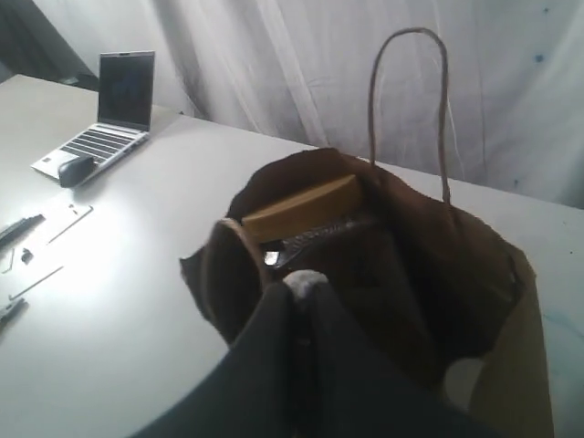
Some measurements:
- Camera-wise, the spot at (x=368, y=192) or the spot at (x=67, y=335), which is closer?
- the spot at (x=368, y=192)
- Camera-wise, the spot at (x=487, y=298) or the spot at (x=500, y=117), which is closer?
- the spot at (x=487, y=298)
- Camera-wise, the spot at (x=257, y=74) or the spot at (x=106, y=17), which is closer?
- the spot at (x=257, y=74)
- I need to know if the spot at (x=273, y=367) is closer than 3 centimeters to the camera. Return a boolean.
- false
